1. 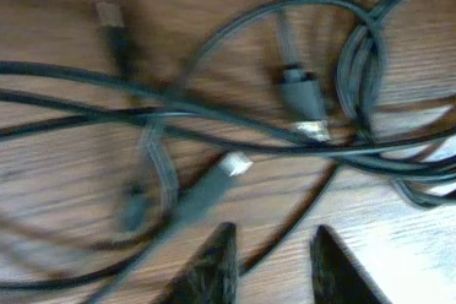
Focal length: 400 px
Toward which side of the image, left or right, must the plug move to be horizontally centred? Left.
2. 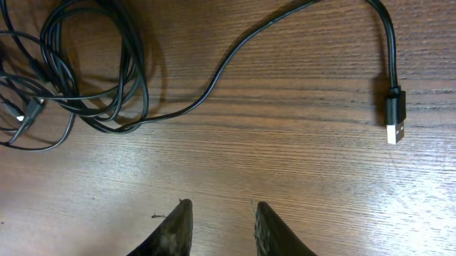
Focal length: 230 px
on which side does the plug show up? Right.
